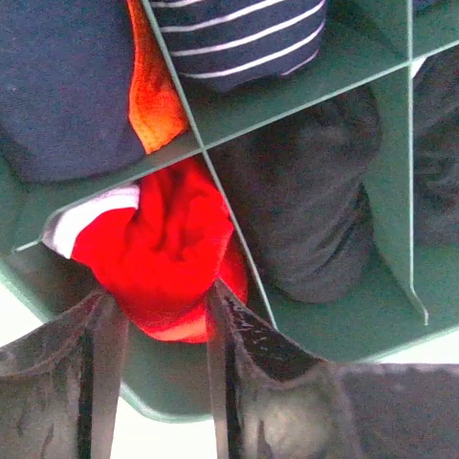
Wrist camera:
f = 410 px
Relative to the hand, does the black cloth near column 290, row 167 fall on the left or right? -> right
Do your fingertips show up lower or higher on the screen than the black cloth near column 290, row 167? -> lower
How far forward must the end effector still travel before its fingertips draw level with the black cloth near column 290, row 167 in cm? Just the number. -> 2.1
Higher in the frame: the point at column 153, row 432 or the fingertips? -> the fingertips
